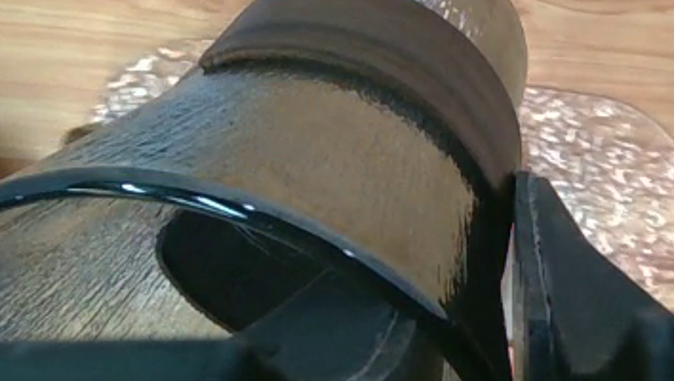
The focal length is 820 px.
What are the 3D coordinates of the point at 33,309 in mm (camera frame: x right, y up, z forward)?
(-44, -17, 133)

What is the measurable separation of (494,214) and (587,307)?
39mm

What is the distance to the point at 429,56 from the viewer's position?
5.08 inches

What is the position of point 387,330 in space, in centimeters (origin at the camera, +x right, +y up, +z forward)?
(0.5, -1.3, 8.2)

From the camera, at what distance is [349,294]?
0.09m

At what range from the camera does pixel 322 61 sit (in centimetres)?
12.1

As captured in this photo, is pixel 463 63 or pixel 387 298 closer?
pixel 387 298

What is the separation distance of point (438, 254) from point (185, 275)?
59 mm

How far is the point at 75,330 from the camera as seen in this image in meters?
0.14

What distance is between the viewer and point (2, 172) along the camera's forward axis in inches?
16.29

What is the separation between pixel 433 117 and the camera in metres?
0.12

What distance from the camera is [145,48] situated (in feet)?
1.30

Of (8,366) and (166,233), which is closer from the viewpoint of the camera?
(8,366)

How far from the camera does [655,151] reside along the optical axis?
0.38 meters

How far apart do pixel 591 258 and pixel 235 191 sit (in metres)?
0.04

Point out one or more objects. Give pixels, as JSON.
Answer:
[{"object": "dark glass", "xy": [326, 126]}]

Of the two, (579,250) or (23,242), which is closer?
(579,250)

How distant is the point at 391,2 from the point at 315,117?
3.6 cm
